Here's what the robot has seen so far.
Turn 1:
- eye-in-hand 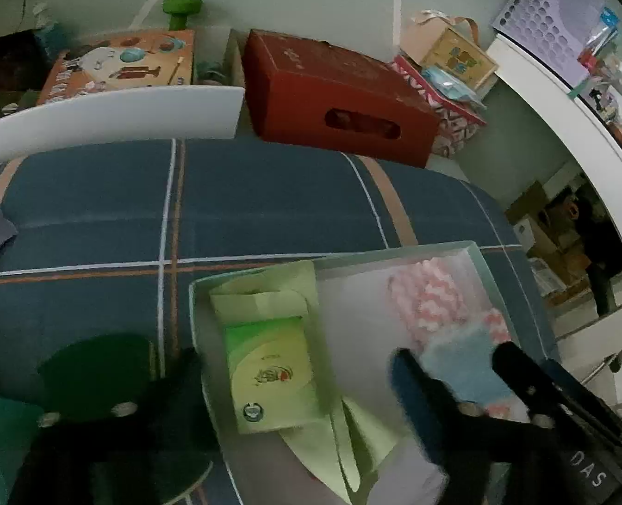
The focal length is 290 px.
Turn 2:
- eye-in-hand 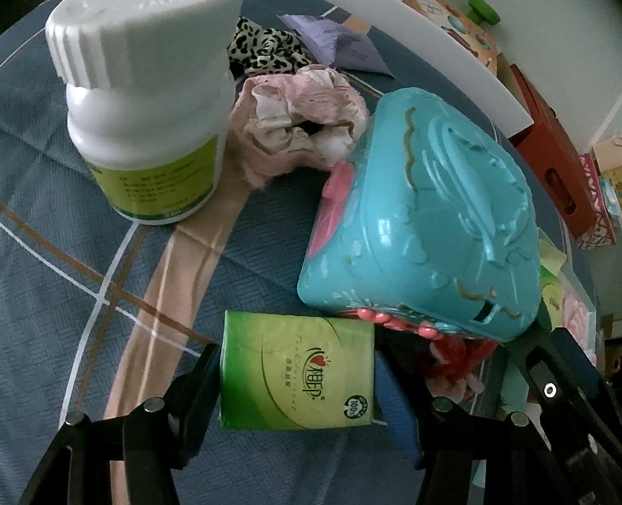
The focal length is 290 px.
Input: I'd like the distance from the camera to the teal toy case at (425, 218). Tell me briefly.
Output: I'd estimate 6.4 cm.
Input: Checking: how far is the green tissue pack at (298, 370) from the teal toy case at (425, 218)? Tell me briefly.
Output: 7.1 cm or so.
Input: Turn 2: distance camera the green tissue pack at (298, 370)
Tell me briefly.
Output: 9.9 cm, roughly.
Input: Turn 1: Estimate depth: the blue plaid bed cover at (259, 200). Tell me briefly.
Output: I'd say 24.8 cm.
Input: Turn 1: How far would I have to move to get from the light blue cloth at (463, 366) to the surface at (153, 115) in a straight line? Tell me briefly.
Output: Approximately 38.4 cm.
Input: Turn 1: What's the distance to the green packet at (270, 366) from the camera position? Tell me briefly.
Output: 14.4 cm from the camera.
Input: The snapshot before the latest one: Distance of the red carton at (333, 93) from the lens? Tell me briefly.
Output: Close to 36.9 cm.
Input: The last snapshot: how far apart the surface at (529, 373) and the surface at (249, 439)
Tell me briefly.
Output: Estimated: 12.5 cm.
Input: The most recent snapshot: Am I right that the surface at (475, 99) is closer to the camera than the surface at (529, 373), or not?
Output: No
